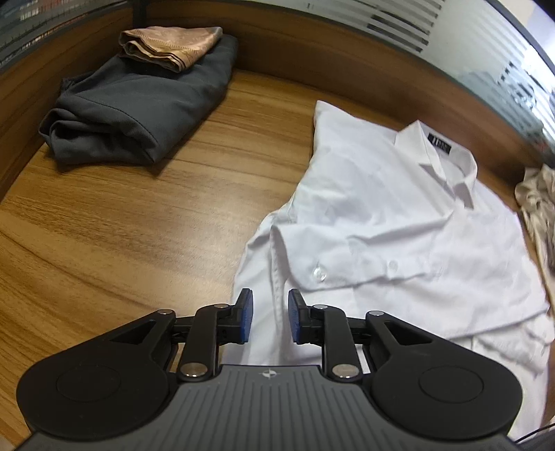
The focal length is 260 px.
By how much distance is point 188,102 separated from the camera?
259 mm

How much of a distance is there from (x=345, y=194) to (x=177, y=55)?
0.872 ft

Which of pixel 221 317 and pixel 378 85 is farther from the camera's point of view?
pixel 378 85

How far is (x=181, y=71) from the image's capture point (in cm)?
27.2

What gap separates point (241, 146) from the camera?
0.28 meters

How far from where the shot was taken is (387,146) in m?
0.32

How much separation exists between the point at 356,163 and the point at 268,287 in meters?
0.17

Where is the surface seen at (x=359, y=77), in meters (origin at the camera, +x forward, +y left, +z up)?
(0.388, -0.158, 0.273)

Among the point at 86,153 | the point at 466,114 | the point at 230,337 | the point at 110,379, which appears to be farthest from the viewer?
the point at 466,114

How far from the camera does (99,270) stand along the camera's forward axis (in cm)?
17.6

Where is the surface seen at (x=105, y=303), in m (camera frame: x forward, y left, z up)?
(0.164, 0.126, -0.056)

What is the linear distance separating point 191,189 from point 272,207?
3.14 inches

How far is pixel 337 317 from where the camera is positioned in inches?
3.55

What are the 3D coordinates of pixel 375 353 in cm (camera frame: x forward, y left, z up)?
(7.3, -3.4, -4.0)

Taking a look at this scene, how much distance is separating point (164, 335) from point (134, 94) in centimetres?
26.4

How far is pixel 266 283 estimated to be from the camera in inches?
8.03

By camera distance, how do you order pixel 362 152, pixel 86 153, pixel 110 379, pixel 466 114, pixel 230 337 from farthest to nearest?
pixel 466 114 → pixel 362 152 → pixel 86 153 → pixel 230 337 → pixel 110 379

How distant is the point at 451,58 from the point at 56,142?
0.61 m

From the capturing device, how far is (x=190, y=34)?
306mm

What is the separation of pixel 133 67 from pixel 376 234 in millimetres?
363

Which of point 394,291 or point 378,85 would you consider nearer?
point 394,291

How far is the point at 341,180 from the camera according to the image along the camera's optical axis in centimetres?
25.3
